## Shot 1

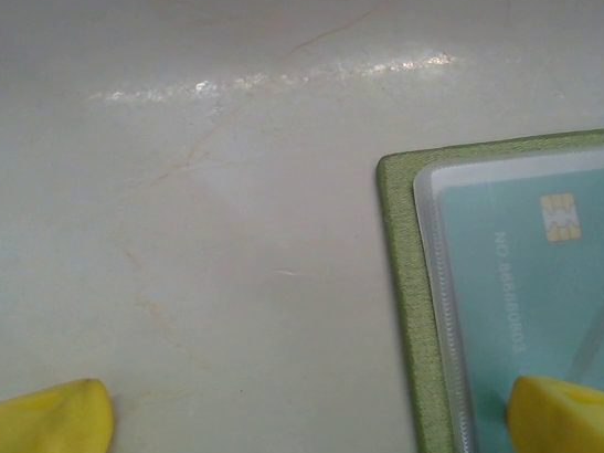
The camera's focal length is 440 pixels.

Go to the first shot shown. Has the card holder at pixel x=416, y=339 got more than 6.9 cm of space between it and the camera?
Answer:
Yes
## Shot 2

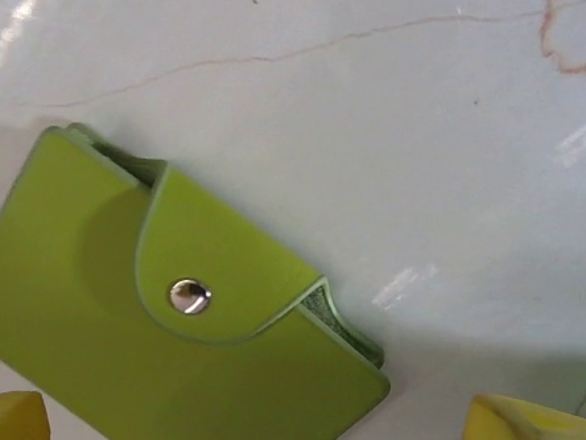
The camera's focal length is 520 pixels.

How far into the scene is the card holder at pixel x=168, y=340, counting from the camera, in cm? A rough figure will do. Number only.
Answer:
13
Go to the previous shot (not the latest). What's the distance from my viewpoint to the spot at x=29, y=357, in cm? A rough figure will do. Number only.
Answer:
10
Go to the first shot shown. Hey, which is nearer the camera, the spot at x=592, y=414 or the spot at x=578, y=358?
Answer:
spot at x=592, y=414
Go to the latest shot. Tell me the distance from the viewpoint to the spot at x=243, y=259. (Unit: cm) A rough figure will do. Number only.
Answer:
12
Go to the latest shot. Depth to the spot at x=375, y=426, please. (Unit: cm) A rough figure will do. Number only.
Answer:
15
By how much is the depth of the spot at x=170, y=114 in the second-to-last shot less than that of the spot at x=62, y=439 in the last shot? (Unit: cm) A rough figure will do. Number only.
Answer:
7
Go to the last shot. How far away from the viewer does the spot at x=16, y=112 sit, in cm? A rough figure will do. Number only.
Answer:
13
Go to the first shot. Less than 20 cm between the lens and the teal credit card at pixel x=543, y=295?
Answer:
Yes
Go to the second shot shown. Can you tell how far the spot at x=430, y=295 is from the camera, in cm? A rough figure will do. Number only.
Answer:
13
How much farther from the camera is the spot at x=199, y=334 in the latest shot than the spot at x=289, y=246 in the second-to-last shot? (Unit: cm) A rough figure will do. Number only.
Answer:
2
